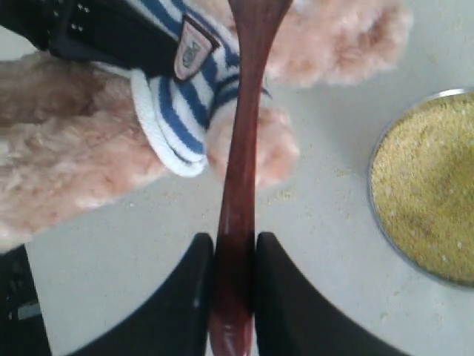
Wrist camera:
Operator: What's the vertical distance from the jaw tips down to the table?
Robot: 22.9 cm.
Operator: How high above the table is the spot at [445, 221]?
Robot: 3.9 cm.
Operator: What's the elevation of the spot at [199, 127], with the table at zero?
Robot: 15.6 cm.
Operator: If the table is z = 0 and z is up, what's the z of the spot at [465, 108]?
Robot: 5.0 cm.
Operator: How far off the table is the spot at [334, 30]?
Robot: 15.3 cm.
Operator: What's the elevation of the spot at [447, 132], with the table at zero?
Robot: 4.2 cm.
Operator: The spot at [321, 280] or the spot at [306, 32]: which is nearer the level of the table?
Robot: The spot at [321, 280].
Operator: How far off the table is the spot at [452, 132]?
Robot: 4.2 cm.
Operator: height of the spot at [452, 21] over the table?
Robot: 0.0 cm.
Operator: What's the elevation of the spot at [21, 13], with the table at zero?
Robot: 19.5 cm.
